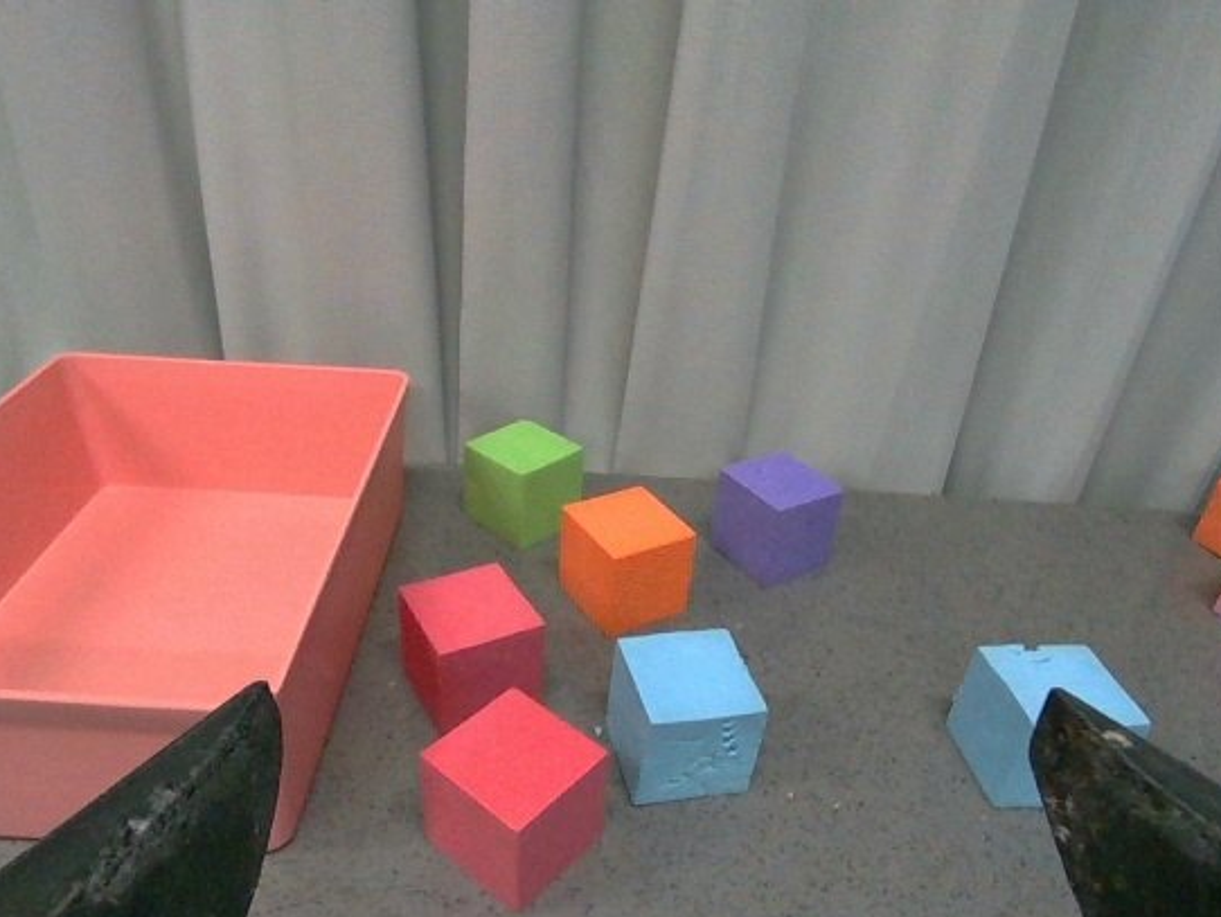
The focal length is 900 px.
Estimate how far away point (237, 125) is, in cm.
59.1
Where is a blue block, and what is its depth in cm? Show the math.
Location: (685, 704)
Edge pixels: (678, 634), (694, 795)
Span in pixels = sqrt((694 - 678)**2 + (795 - 634)**2) = 162 px
True span ~ 8.0 cm
Depth = focal length * true span / span in pixels = 900 * 8.0 / 162 = 44.4 cm
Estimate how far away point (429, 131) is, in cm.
60.4
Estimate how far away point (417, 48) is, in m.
0.567
